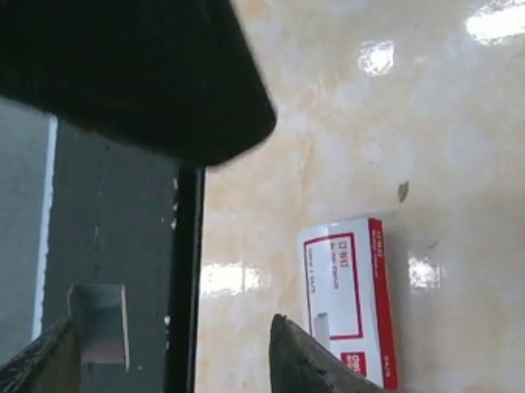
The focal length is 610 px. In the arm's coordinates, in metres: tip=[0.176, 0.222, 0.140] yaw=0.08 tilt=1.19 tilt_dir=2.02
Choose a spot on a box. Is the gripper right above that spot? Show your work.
Box: pixel (348, 303)
Spot straight below the gripper: (378, 345)
Error right in the picture ≈ -0.011 m
Error up in the picture ≈ 0.017 m
Picture right, in the arm's axes = (cos(yaw), sin(yaw)) = (cos(0.08), sin(0.08)) = (0.997, 0.080)
Picture up, in the arm's axes = (-sin(yaw), cos(yaw)) = (-0.080, 0.997)
Move = error right × picture right + error up × picture up = -0.011 × (0.997, 0.080) + 0.017 × (-0.080, 0.997) = (-0.012, 0.016) m
Target = tip + move = (0.176, 0.222) + (-0.012, 0.016) = (0.164, 0.238) m
Length of the move = √((-0.012)² + 0.016²) = 0.02000 m
Lined up (within 0.02 m)? 0.02000 ≥ 0.02, so no
